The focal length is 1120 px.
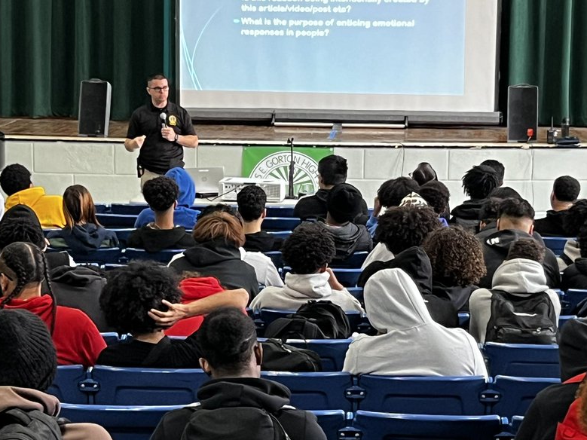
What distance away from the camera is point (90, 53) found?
1276 cm

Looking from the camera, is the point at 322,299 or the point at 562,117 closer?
the point at 322,299

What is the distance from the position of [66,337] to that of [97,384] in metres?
0.29

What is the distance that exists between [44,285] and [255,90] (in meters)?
8.03

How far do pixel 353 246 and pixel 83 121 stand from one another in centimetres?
572

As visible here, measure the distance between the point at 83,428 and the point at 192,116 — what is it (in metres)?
9.73

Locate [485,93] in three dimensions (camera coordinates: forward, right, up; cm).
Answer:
(1177, 204, 134)

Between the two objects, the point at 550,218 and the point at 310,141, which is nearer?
the point at 550,218

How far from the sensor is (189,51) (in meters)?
11.9

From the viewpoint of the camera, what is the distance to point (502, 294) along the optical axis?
4406 mm

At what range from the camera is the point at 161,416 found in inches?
131

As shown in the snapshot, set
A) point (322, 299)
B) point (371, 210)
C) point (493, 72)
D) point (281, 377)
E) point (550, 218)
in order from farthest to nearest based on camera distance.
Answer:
point (493, 72) → point (371, 210) → point (550, 218) → point (322, 299) → point (281, 377)

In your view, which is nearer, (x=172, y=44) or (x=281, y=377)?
(x=281, y=377)

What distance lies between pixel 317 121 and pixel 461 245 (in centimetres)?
733

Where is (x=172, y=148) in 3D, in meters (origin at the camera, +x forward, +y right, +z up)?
(8.84, -0.96, 0.56)

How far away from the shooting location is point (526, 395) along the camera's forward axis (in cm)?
371

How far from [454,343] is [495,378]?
185 mm

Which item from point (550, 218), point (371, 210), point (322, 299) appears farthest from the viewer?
point (371, 210)

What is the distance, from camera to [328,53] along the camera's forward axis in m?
11.9

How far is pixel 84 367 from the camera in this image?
3.77 m

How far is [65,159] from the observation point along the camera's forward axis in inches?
423

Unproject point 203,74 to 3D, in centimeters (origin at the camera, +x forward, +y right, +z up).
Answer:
(1196, -96, 156)

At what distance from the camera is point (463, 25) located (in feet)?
38.4
